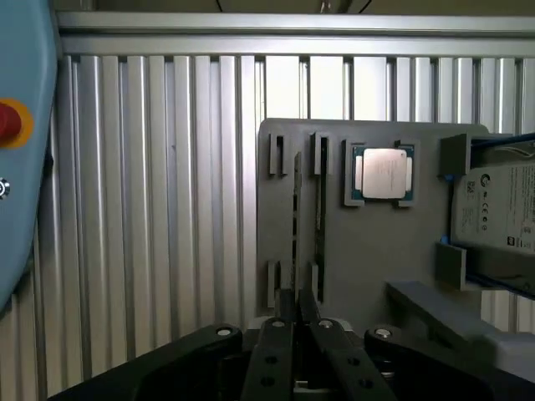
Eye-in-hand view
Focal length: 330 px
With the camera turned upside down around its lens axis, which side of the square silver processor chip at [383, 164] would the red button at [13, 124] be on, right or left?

right

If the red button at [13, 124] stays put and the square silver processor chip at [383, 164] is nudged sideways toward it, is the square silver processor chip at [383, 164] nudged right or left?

left

